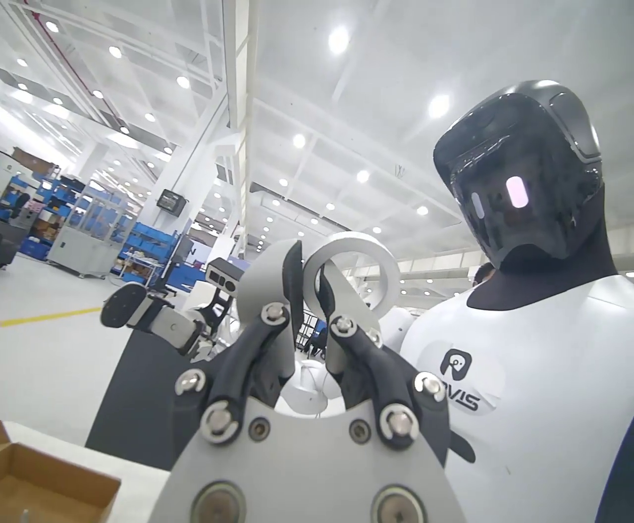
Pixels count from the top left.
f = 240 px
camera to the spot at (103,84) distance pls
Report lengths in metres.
5.297 m
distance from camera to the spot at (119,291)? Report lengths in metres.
0.272 m
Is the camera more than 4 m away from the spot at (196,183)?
yep
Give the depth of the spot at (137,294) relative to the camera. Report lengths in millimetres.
290 mm
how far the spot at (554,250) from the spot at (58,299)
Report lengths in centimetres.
477.3 cm
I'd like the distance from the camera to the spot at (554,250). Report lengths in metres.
0.258 m
